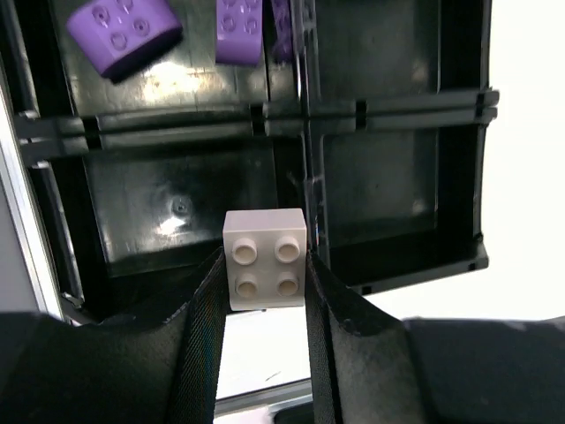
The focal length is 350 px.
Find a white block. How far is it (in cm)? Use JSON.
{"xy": [266, 247], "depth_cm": 13.4}
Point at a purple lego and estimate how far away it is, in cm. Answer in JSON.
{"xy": [238, 17], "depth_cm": 23.4}
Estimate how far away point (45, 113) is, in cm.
20.6
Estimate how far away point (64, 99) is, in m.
0.232
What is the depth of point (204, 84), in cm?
25.7
